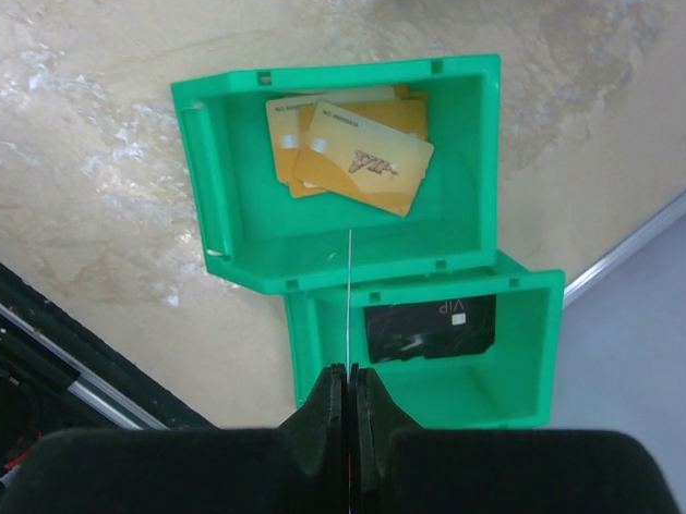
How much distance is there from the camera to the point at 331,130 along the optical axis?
1.048ft

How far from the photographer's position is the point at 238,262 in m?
0.301

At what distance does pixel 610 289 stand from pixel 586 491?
43.3cm

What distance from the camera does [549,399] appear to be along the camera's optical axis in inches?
13.08

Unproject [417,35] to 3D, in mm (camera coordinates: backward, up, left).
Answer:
(-313, 147, -49)

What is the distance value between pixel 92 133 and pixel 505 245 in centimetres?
30.8

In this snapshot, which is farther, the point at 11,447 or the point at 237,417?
the point at 237,417

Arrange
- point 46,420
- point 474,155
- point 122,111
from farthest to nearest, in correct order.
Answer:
point 46,420
point 122,111
point 474,155

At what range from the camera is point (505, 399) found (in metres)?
0.357

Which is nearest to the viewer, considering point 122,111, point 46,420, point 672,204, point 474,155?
point 474,155

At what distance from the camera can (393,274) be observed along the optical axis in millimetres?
284

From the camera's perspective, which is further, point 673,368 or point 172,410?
point 172,410

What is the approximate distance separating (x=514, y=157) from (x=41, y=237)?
342 mm

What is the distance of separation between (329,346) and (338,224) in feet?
0.305

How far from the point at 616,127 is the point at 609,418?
220mm

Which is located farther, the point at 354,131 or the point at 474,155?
the point at 354,131

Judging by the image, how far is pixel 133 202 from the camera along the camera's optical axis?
0.329 metres

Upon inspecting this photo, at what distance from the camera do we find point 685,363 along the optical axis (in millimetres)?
335

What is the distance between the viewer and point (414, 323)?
14.87 inches

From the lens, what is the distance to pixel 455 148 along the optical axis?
0.304 metres

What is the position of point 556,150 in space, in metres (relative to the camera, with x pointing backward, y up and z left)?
(-0.352, 0.080, -0.162)

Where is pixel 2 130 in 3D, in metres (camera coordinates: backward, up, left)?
(-0.304, 0.081, 0.216)

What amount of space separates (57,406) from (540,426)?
36.2 cm
